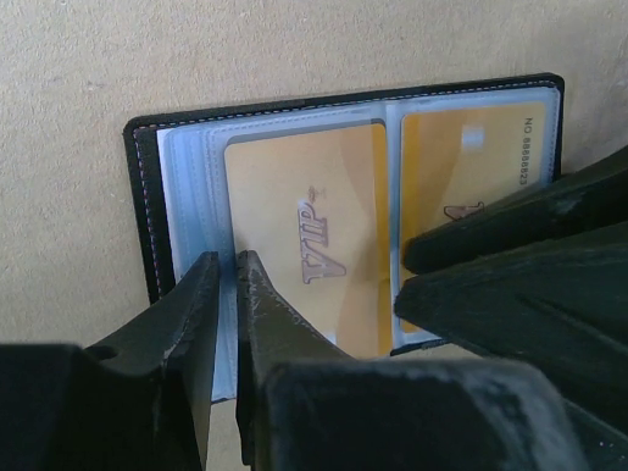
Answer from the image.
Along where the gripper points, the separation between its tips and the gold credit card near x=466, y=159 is 38 mm.
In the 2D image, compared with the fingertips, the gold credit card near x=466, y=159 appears higher.
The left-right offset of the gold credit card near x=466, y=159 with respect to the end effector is 84 mm to the right.
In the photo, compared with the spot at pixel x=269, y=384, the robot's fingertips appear higher.
